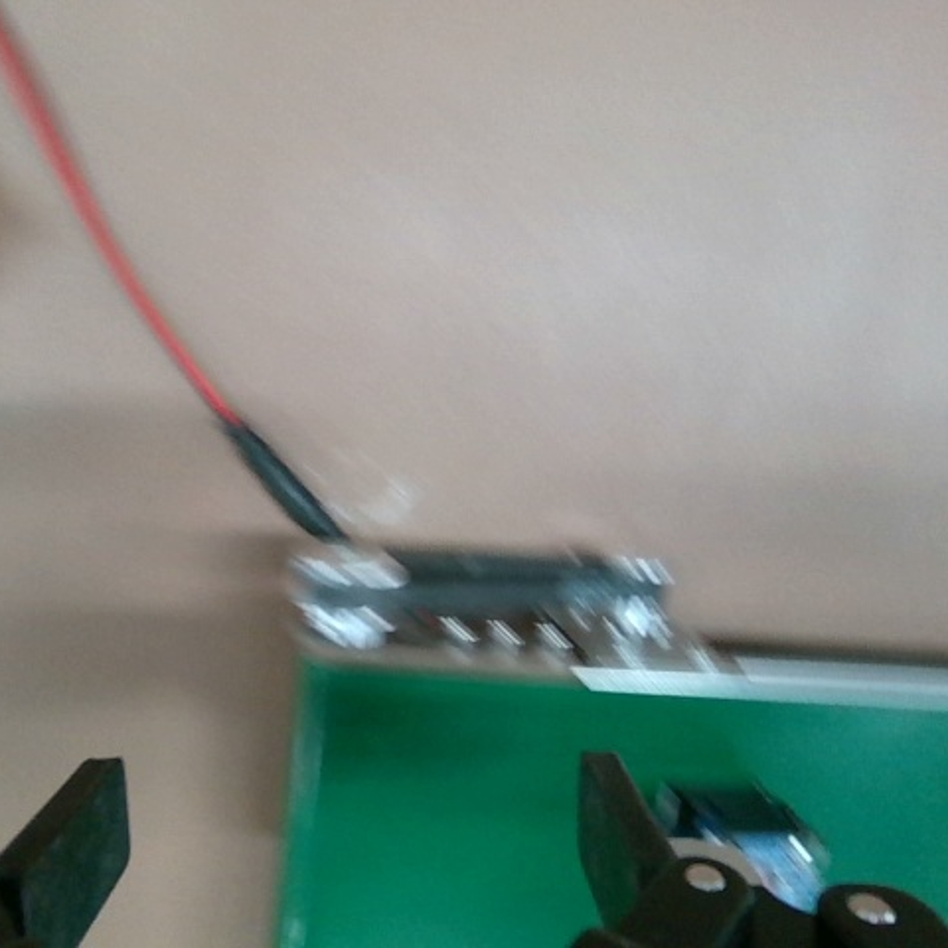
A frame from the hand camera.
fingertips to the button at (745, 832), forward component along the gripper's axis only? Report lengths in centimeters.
approx. 5.0 centimeters

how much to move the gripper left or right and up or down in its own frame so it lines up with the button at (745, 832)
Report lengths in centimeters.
right 10.8 centimeters, down 4.3 centimeters

